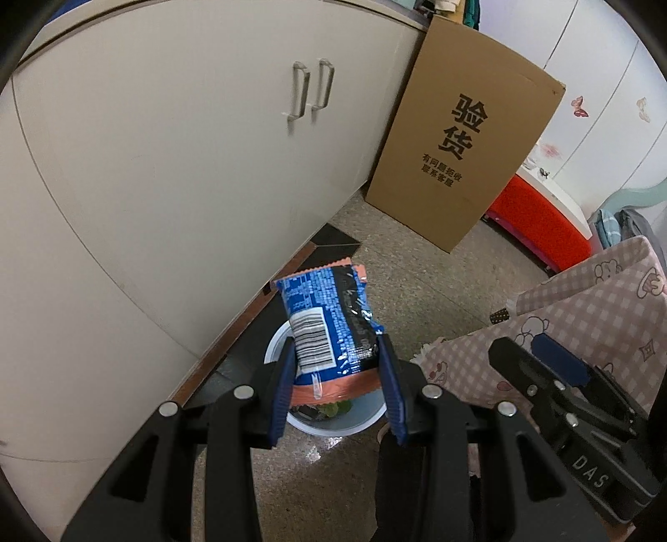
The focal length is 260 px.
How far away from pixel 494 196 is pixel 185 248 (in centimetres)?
91.5

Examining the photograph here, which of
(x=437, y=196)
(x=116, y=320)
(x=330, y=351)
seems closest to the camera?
(x=330, y=351)

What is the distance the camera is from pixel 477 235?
1.133 metres

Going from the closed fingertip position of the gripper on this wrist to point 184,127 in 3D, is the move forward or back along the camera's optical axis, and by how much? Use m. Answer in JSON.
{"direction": "forward", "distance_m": 0.074}

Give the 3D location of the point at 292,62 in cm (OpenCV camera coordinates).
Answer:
(-6.1, -30.6, 26.5)

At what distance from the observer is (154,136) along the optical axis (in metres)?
0.178

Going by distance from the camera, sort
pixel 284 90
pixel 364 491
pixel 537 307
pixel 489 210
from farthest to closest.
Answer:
pixel 489 210
pixel 364 491
pixel 537 307
pixel 284 90

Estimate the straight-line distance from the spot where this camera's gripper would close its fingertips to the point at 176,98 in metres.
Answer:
0.268

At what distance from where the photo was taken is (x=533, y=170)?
36.87 inches

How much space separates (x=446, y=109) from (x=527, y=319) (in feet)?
2.196

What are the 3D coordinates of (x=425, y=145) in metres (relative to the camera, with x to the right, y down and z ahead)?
(0.307, -0.452, 0.753)

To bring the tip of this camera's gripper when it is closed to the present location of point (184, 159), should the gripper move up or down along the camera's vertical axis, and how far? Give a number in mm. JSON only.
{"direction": "up", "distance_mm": 172}

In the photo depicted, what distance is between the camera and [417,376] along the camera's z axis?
87 millimetres

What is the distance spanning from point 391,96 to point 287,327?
73.7cm

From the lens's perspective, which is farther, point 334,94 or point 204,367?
point 204,367

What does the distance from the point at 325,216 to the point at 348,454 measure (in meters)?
0.739

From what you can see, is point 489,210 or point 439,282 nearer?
point 439,282

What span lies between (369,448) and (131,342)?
63.1 cm

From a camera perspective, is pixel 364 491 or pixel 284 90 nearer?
pixel 284 90

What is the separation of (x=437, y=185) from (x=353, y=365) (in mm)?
897

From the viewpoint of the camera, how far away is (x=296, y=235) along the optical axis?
71.3cm

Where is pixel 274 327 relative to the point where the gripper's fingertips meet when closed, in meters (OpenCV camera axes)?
(-0.182, 0.113, 0.605)

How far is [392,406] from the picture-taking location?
0.260 feet

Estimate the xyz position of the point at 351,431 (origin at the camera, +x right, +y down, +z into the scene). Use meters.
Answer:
(0.027, 0.265, 0.388)

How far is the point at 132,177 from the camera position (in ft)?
0.601

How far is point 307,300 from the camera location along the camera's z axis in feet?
0.416

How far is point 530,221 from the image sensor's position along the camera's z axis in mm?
1001
